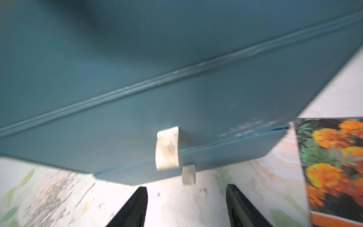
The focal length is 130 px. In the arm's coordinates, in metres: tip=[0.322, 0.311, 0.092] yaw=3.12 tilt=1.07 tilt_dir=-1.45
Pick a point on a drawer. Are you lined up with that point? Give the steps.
Drawer: pixel (225, 159)
Spot straight below the gripper: (198, 197)
Offset right in the picture ≈ 0.037 m
Offset up in the picture ≈ 0.034 m
Picture right, in the arm's axes = (cos(yaw), sin(yaw)) = (cos(3.12), sin(3.12)) = (-1.000, 0.022)
Picture up, in the arm's axes = (-sin(yaw), cos(yaw)) = (-0.022, -1.000)
Move = offset right × picture right + offset up × picture up = 0.037 × (-1.000, 0.022) + 0.034 × (-0.022, -1.000) = (-0.038, -0.033) m
New position = tip + move = (0.322, 0.311) + (-0.038, -0.033) = (0.284, 0.278) m
Distance to move = √((-0.038)² + (-0.033)²) = 0.050 m
Lined up (within 0.02 m)? 0.050 ≥ 0.02, so no
